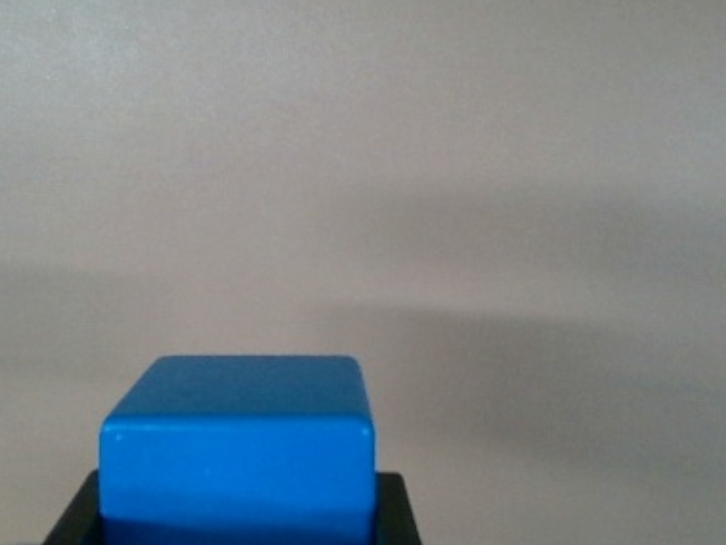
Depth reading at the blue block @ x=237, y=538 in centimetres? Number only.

13.8

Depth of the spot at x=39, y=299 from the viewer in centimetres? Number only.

32.6

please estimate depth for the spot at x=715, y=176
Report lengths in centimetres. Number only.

31.1

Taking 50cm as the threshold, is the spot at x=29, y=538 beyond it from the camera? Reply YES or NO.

NO

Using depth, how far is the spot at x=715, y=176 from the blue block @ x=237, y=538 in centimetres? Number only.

25.6

